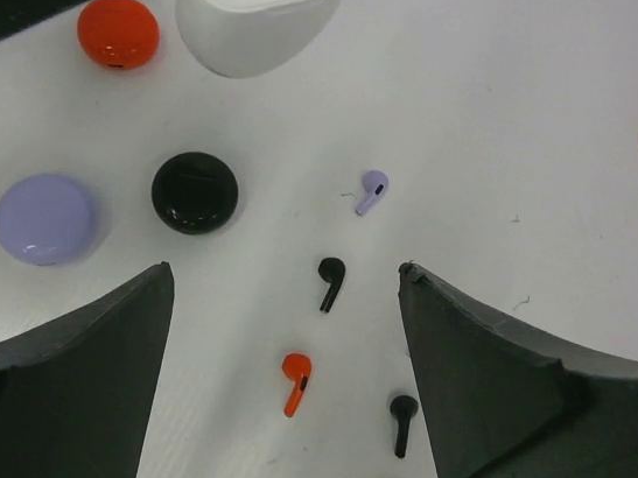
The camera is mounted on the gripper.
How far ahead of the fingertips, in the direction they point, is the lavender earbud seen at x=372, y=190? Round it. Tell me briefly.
0.12 meters along the approach axis.

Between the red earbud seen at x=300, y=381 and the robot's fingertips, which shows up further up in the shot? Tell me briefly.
The robot's fingertips are further up in the shot.

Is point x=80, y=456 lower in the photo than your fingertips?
Yep.

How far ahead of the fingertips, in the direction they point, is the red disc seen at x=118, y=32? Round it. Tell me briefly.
0.18 meters along the approach axis.

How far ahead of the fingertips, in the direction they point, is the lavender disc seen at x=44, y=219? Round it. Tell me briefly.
0.07 meters along the approach axis.

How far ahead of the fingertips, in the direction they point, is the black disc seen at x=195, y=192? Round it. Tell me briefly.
0.09 meters along the approach axis.

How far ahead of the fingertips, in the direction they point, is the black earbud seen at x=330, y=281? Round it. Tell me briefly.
0.06 meters along the approach axis.

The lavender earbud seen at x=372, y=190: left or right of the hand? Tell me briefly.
Right for the lavender earbud seen at x=372, y=190.

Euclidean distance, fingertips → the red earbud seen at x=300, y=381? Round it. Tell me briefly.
0.12 meters away.

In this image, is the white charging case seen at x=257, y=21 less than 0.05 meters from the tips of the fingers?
nope

